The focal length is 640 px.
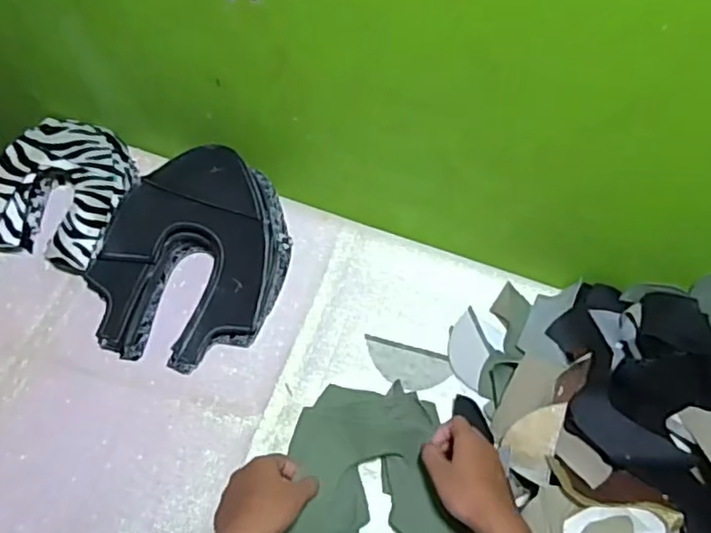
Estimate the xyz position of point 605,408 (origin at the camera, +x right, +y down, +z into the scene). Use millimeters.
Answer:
(253, 144, 644)

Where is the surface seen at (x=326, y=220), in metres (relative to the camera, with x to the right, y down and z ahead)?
(-0.036, -0.058, 0.811)

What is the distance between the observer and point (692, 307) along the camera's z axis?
0.669 metres

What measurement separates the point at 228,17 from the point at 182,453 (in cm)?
43.3

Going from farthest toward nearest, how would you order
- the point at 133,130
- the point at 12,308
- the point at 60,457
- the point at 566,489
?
the point at 133,130 > the point at 12,308 > the point at 60,457 > the point at 566,489

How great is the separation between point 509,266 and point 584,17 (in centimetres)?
35.4

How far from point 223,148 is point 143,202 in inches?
4.20

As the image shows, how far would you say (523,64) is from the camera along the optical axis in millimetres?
526

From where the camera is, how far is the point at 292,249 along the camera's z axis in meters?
0.782

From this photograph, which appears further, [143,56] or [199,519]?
[143,56]

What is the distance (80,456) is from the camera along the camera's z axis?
659 millimetres

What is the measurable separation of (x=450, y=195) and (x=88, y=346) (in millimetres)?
430

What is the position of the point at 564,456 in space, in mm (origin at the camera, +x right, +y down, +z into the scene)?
(213, 194, 652)

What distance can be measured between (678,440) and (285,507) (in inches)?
16.49

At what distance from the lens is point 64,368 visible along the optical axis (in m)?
0.704

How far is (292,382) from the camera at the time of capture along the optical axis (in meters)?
0.705

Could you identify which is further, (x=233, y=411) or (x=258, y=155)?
(x=258, y=155)

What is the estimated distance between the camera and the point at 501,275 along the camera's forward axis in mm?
777

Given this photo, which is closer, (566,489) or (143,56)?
(566,489)

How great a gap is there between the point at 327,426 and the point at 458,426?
0.136 metres

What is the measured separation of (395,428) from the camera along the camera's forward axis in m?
0.653

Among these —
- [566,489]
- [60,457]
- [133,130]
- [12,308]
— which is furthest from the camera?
[133,130]

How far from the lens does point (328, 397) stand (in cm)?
67.2
